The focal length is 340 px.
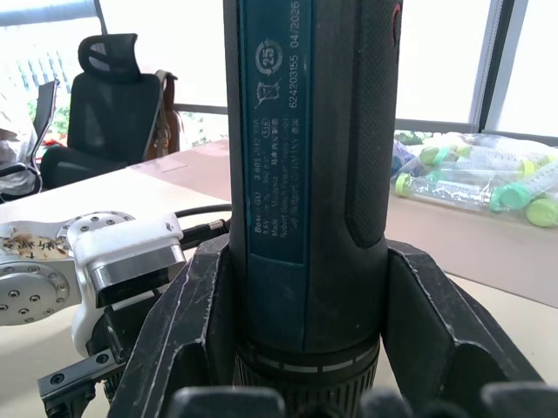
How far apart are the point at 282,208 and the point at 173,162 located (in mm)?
777

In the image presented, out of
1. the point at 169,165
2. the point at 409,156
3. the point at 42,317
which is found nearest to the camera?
the point at 42,317

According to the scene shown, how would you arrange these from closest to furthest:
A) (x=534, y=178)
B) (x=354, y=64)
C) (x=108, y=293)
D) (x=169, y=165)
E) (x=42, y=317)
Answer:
(x=354, y=64) → (x=108, y=293) → (x=42, y=317) → (x=534, y=178) → (x=169, y=165)

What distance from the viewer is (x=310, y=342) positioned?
0.074 m

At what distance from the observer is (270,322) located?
0.245 ft

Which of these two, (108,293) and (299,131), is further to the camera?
(108,293)

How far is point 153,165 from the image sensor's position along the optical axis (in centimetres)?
77.8

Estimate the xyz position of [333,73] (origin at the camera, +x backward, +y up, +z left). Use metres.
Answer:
(-0.060, 0.023, -0.010)

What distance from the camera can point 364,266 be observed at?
72 mm

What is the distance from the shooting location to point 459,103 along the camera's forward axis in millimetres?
835

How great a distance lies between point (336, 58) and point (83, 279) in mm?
151

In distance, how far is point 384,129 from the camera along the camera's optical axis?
6.7 cm

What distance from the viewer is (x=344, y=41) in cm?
5.9

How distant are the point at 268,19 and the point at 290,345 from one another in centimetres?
6.6

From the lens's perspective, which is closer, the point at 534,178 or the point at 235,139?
the point at 235,139

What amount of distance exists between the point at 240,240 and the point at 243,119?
0.025m

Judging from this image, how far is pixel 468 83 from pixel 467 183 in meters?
0.451

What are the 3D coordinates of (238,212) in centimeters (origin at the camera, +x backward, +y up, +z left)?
(-7.2, -0.1, 0.8)

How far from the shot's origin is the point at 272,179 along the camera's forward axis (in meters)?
0.067

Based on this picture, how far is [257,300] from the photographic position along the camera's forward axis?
0.075 meters

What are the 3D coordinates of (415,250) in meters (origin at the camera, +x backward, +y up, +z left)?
(-0.081, -0.011, -0.033)

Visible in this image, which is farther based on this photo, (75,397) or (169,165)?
(169,165)

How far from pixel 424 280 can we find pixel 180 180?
65.0cm
